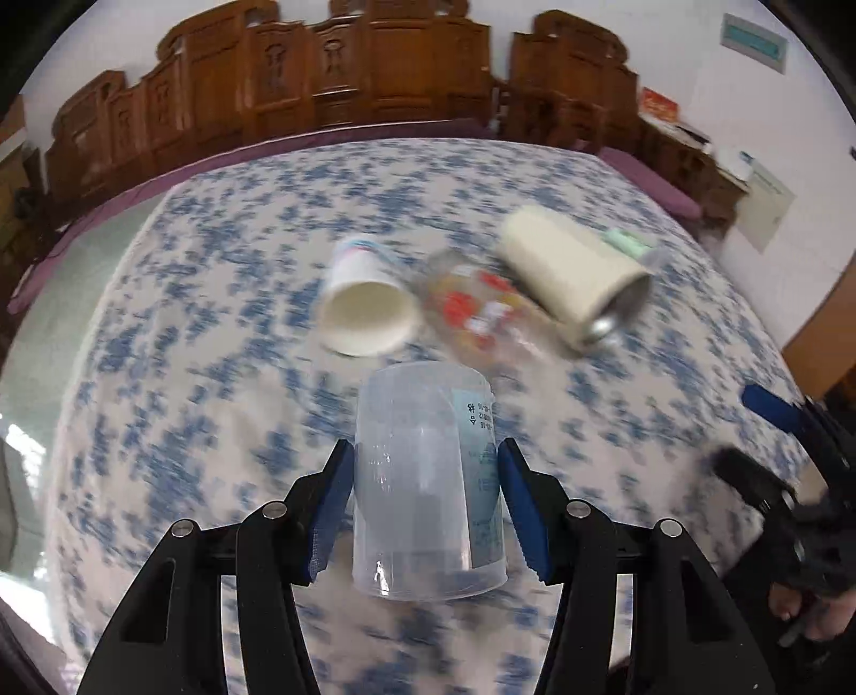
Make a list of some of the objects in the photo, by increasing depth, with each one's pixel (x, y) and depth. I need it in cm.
- white paper cup: [367, 308], 22.0 cm
- clear plastic bottle: [652, 256], 29.4 cm
- purple seat cushion: [675, 202], 81.7 cm
- purple seat cushion: [460, 128], 93.5 cm

